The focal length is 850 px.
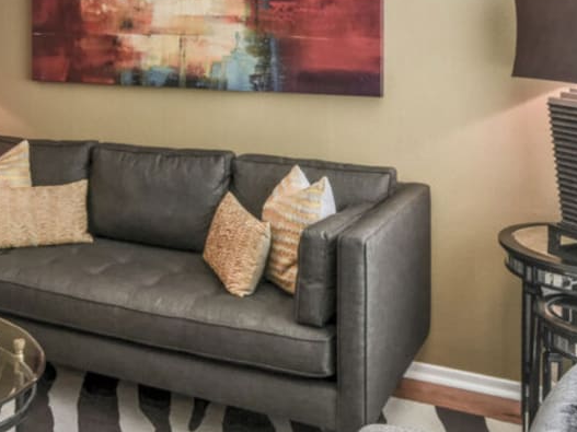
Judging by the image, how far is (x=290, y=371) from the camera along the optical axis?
2751 millimetres

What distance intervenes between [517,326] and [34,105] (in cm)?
249

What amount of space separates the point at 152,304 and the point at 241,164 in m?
0.84

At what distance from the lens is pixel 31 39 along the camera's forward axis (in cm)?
414

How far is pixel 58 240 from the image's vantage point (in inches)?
138

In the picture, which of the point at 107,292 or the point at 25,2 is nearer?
the point at 107,292

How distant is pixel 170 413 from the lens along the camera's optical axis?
3132 millimetres

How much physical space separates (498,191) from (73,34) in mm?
2102

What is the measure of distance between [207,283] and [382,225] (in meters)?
0.68

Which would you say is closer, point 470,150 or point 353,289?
point 353,289

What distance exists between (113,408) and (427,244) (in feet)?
4.37

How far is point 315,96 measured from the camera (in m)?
3.61

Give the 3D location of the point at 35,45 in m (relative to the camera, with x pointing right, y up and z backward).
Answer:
(-1.26, 0.85, -4.12)

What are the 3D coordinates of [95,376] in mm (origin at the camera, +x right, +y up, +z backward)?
(-778, -648, -3428)

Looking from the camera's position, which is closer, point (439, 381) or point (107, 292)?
point (107, 292)

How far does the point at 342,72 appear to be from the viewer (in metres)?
3.52

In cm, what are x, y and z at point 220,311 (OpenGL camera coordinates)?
(-23, -31, -284)

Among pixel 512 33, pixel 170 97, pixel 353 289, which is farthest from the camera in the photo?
pixel 170 97

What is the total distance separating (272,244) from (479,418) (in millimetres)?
1003

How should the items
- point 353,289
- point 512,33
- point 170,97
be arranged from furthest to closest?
point 170,97 > point 512,33 > point 353,289

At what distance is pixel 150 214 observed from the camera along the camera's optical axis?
11.7 ft

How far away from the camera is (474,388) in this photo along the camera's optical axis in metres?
3.51

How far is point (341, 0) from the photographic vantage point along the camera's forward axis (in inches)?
136
